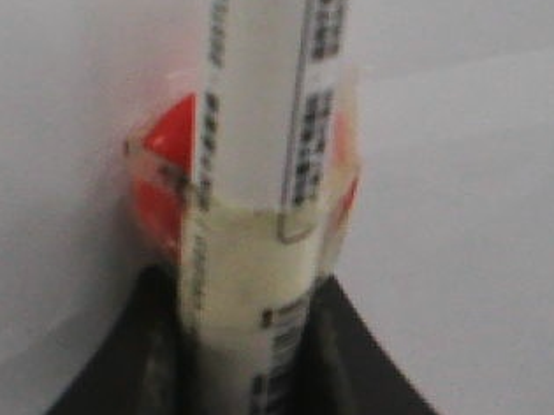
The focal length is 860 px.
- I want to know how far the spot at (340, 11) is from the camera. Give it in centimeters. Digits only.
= 9.2
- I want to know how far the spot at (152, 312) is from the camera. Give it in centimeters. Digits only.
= 10.3
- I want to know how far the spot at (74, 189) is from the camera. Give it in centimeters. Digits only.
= 12.3
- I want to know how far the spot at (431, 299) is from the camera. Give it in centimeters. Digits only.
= 16.5
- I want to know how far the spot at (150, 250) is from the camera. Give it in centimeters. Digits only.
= 13.4
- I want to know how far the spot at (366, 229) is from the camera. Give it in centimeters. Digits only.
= 15.0
